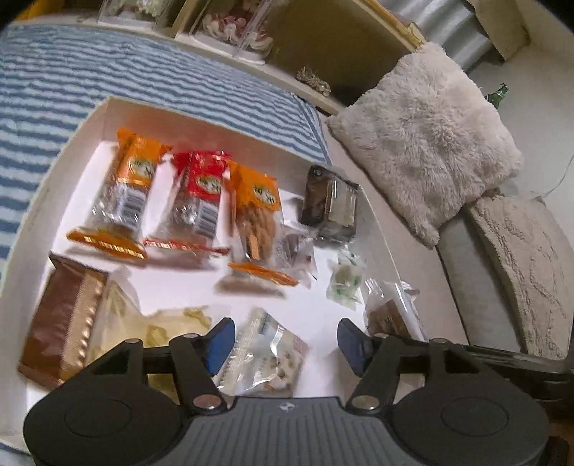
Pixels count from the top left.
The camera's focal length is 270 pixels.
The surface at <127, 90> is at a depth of 0.24 m.
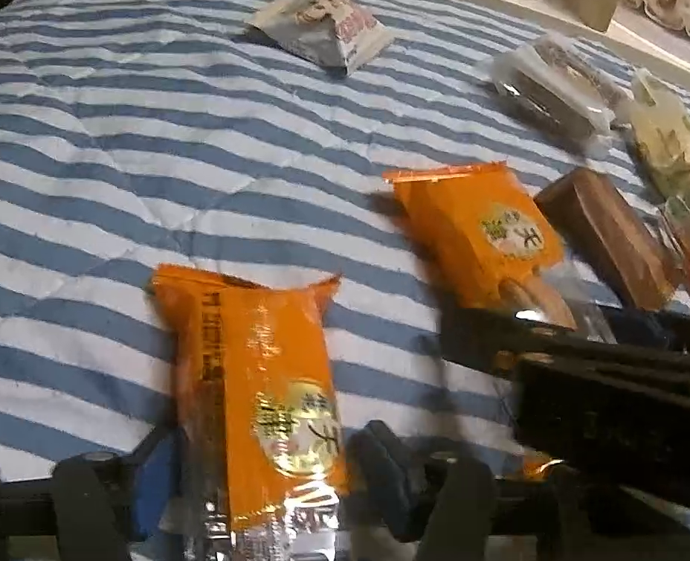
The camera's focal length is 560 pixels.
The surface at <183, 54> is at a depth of 0.26 m.
